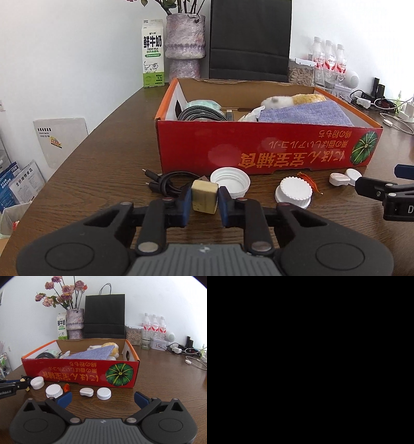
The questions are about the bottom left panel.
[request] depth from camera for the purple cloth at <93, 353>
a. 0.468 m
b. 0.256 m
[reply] b
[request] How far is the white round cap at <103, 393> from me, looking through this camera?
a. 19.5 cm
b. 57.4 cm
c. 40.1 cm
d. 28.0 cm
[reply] a
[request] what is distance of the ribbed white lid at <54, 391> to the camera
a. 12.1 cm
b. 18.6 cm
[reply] b
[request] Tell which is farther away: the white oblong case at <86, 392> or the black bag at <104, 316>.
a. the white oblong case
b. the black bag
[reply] b
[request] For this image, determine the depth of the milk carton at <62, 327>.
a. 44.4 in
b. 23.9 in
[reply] b
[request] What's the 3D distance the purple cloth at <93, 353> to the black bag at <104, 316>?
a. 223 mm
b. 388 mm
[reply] b
